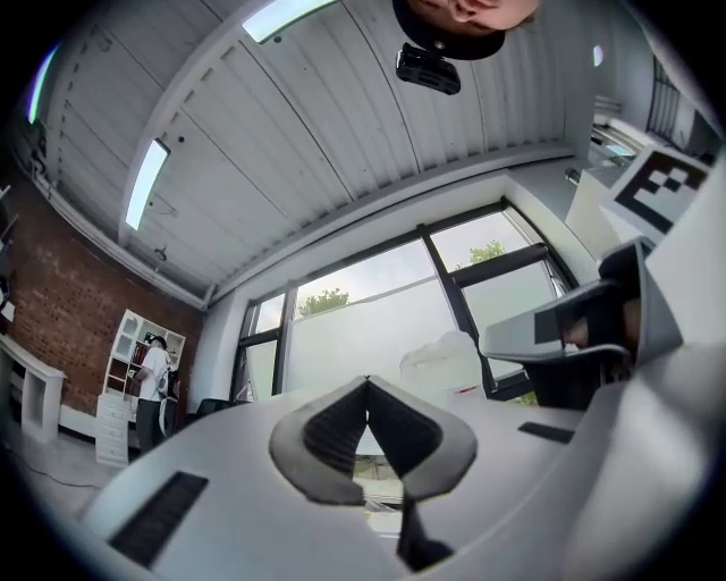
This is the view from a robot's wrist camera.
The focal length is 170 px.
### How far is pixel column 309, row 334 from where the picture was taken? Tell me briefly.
Around 1.68 m.

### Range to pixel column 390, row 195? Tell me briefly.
1.41 m, roughly.

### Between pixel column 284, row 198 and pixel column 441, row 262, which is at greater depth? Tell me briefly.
Pixel column 284, row 198 is further away.

